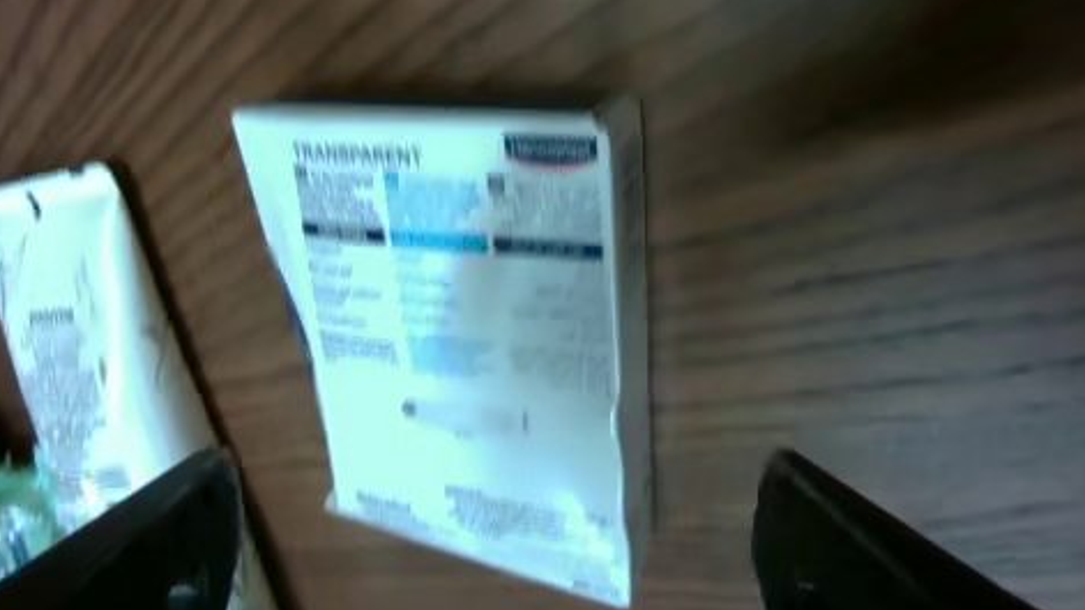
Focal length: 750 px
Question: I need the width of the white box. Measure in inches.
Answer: roughly 2.8 inches

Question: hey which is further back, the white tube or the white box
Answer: the white tube

